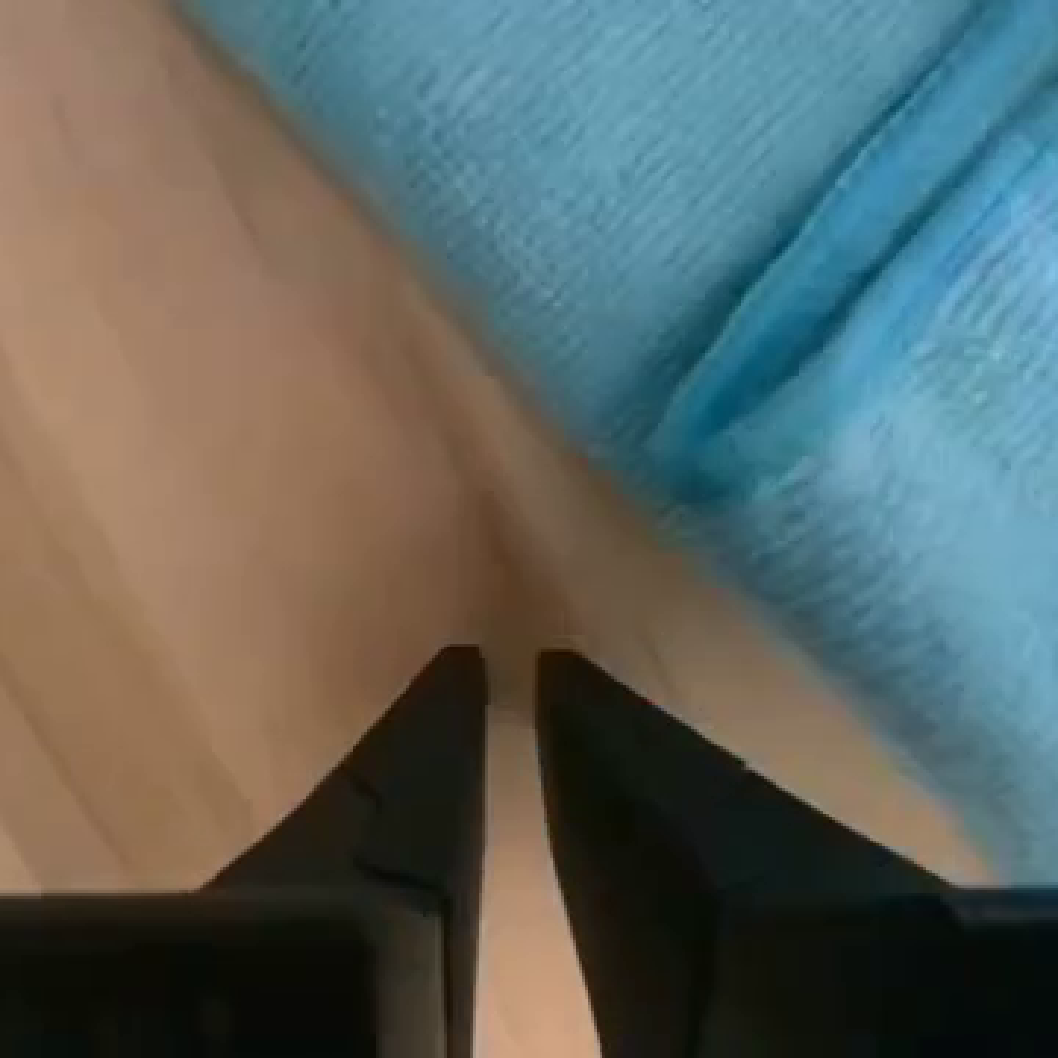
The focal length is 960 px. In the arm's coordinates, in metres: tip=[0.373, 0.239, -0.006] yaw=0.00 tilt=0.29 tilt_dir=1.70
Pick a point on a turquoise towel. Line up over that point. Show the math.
Turquoise towel: at (921, 265)
Where the gripper would land: (539, 694)
Gap right in the image ≈ 0.041 m
Gap up in the image ≈ 0.047 m
Image right, in the arm's axes = (cos(yaw), sin(yaw)) = (cos(0.00), sin(0.00)) = (1.000, 0.000)
Image up, in the arm's axes = (-sin(yaw), cos(yaw)) = (0.000, 1.000)
Move = gap right × image right + gap up × image up = 0.041 × (1.000, 0.000) + 0.047 × (0.000, 1.000) = (0.041, 0.047) m
Target = tip + move = (0.373, 0.239) + (0.041, 0.047) = (0.414, 0.286) m
Length of the move = √(0.041² + 0.047²) = 0.062 m
Lined up already (within 0.02 m)? 0.062 ≥ 0.02, so no
